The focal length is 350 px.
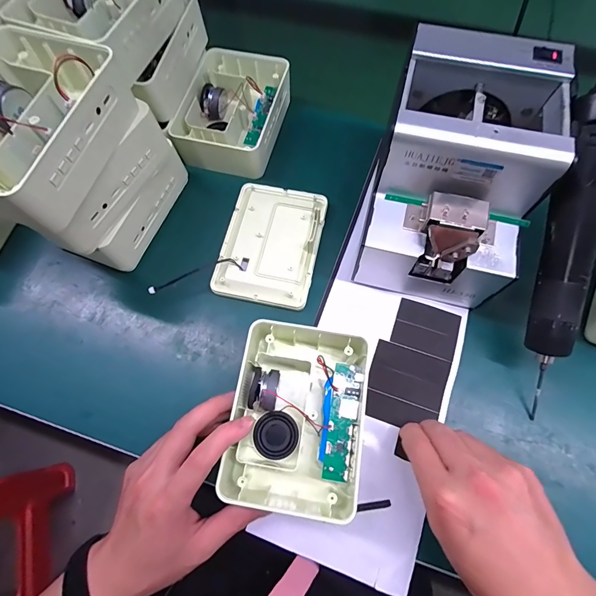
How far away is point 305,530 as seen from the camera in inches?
11.47

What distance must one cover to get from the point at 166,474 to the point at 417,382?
0.744 ft

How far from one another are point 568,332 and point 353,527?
0.236 metres

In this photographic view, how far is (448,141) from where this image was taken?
249 millimetres

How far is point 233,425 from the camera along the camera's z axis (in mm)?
262

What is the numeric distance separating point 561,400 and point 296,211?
31.0 cm

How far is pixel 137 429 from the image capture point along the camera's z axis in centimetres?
32.0

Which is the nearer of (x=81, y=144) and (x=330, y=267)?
(x=81, y=144)

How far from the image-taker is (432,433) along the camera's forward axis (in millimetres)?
268

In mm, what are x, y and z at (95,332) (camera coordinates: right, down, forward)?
(-205, 35, 355)

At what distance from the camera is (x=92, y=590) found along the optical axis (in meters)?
0.256

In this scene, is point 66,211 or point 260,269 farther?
point 260,269

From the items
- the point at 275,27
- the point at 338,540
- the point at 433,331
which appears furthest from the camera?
the point at 275,27

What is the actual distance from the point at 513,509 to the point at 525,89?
0.311 metres

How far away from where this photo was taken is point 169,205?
0.394 meters

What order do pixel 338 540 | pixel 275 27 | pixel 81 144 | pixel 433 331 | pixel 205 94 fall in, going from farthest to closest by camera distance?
1. pixel 275 27
2. pixel 205 94
3. pixel 433 331
4. pixel 338 540
5. pixel 81 144

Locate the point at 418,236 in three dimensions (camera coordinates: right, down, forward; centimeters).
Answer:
(10.1, -5.2, 29.3)

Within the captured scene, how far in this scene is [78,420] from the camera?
0.324 meters

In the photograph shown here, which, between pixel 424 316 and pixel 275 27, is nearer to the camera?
pixel 424 316

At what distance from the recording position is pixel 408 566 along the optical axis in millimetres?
280

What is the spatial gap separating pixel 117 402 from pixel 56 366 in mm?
78

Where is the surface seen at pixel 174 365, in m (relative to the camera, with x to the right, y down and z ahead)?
(-0.121, 0.065, 0.341)

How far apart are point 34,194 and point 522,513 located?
37.1 cm
